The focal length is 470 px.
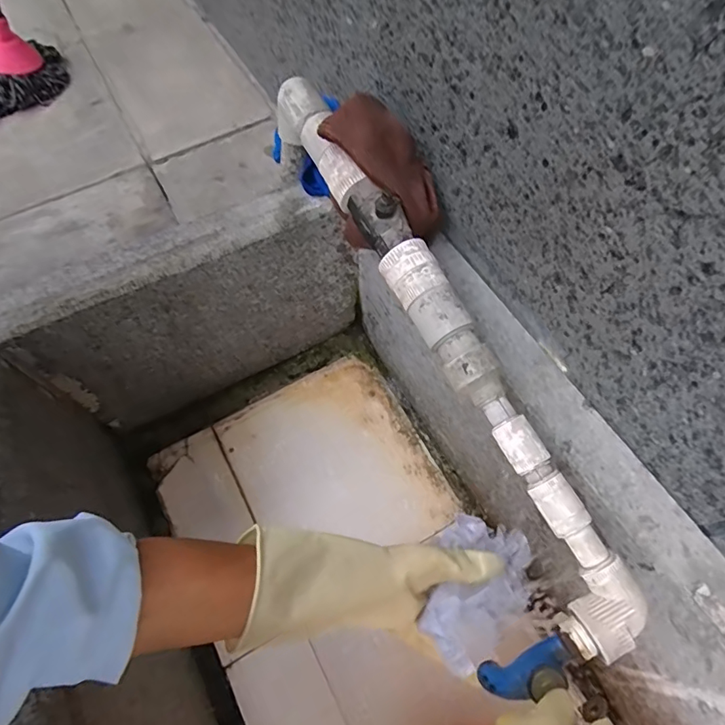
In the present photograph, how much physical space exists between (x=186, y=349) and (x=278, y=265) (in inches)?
6.45

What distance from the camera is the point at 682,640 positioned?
0.367 metres

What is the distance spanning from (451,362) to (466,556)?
0.690 feet

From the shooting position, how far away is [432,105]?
430 mm

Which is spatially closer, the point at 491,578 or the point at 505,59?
the point at 505,59

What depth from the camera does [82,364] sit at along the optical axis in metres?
0.536

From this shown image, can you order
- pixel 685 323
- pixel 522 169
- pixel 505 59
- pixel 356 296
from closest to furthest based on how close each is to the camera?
pixel 685 323, pixel 505 59, pixel 522 169, pixel 356 296

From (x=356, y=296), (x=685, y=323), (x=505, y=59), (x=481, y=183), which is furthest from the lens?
(x=356, y=296)

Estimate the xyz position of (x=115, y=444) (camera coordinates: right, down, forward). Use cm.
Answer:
(-34.6, 11.5, 66.5)

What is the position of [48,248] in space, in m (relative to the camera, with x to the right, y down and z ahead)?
(-0.454, -0.164, 0.685)

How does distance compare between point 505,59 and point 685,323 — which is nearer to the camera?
point 685,323

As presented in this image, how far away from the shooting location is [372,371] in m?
0.753

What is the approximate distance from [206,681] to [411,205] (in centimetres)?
58.7

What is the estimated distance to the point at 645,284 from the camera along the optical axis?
12.29 inches

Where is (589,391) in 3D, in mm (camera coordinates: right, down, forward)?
(197, 25, 412)

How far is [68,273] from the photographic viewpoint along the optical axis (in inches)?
18.58

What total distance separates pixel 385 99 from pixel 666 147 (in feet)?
1.030

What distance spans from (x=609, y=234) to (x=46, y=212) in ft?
2.486

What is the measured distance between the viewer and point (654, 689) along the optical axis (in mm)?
445

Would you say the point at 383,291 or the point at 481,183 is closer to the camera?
the point at 481,183

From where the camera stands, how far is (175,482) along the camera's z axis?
26.54 inches

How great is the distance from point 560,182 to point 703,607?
32.0 centimetres

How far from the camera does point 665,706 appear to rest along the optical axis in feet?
1.469
